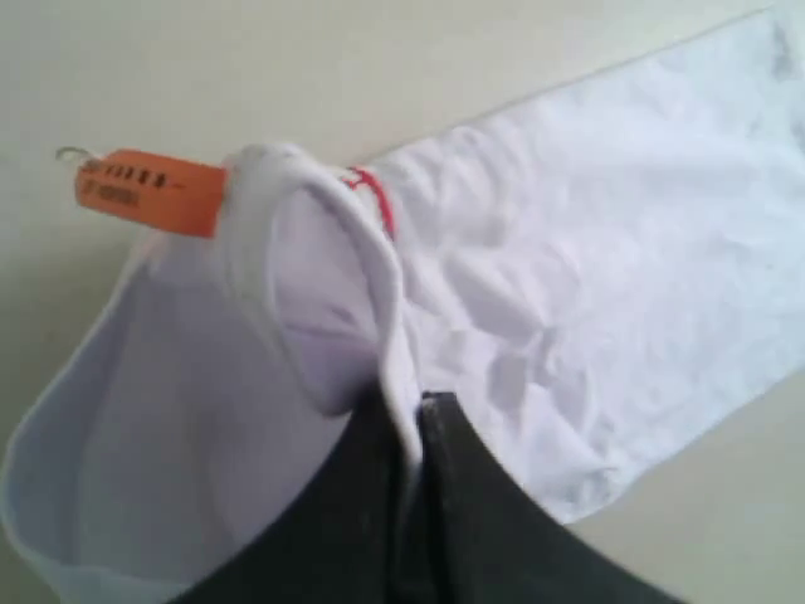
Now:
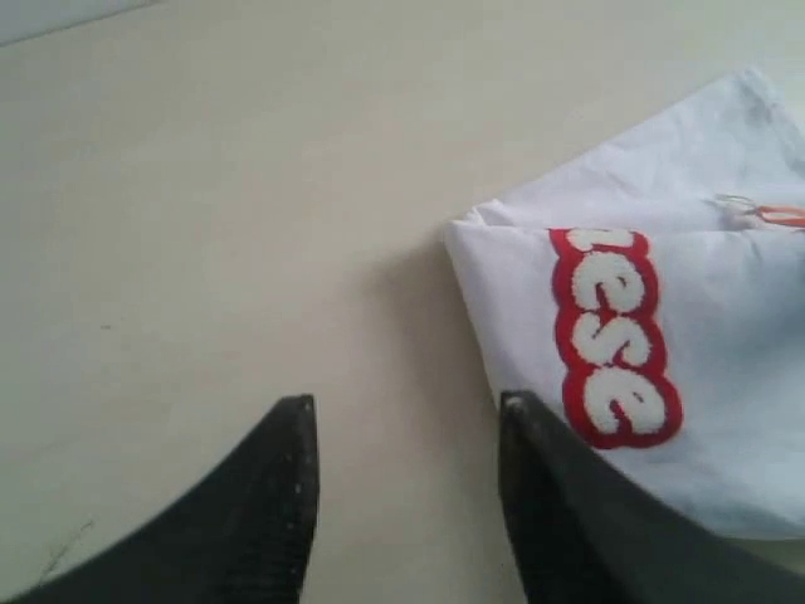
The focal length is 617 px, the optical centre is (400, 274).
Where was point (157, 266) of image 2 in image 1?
[89, 79]
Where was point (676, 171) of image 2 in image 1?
[704, 109]
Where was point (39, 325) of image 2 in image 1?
out of view
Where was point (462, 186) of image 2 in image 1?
[500, 68]
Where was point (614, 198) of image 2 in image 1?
[648, 124]
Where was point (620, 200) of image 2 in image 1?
[653, 129]
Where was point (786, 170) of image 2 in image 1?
[791, 133]
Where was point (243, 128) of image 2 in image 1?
out of view
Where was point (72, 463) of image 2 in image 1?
out of view
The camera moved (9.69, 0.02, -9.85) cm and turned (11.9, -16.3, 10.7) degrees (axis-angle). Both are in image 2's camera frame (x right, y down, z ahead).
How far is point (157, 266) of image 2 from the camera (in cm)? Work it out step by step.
Match in image 1: (89, 79)
Lens distortion: small
Corrected for the turn = (89, 79) rotated by (-11.9, 16.3, -10.7) degrees = (277, 262)
Shift in x = 277 - 157 = 120 px
Pixels from centre = 277 - 400 = -123 px
Depth = (focal length * move right - pixels from centre * move ahead) / shift = (617 * 9.69 - (-123) * (-9.85)) / 120 = (5978.73 - 1211.55) / 120 = 4767.18 / 120 = 39.7 cm
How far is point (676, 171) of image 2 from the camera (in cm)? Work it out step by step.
Match in image 1: (704, 109)
Lens distortion: small
Corrected for the turn = (704, 109) rotated by (-11.9, 16.3, -10.7) degrees = (909, 143)
Shift in x = 909 - 676 = 233 px
Pixels from centre = 909 - 400 = 509 px
Depth = (focal length * move right - pixels from centre * move ahead) / shift = (617 * 9.69 - 509 * (-9.85)) / 233 = (5978.73 - (-5013.65)) / 233 = 10992.38 / 233 = 47.2 cm
